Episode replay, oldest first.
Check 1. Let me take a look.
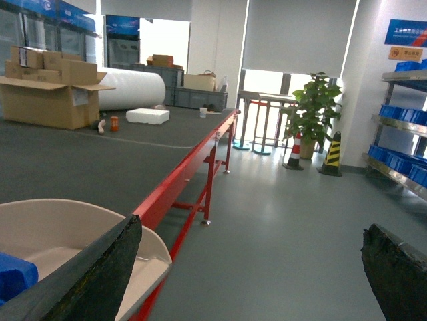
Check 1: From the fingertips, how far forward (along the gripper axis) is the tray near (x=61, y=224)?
Moving straight along its axis, the tool tip reaches the level of the tray near (x=61, y=224) after 13.9 cm.

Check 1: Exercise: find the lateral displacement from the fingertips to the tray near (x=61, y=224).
Taken left-right from the claw, the tray near (x=61, y=224) is located 18.3 cm left.

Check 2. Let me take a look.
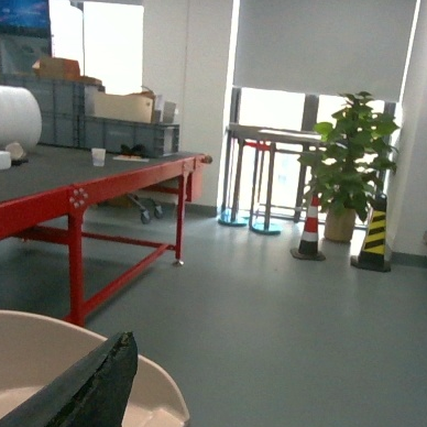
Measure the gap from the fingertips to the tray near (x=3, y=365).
The tray near (x=3, y=365) sits 26.1 cm from the gripper's fingertips.

